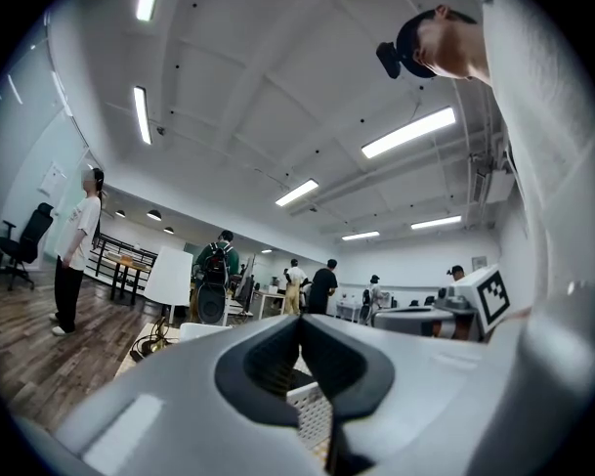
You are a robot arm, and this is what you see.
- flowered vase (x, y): Can't see any flowered vase.
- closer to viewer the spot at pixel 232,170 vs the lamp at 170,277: The lamp at 170,277.
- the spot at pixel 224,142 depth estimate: 2.69 m.
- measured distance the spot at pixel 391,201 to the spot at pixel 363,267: 2.71 m.
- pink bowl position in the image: Not in this picture.
